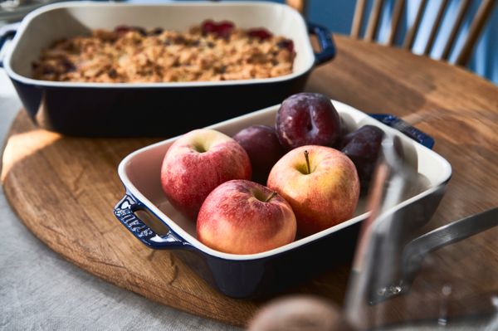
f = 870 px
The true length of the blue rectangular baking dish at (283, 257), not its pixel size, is 25.0 cm.
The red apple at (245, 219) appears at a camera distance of 65.5 cm.
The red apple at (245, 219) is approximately 7.4 cm in width.
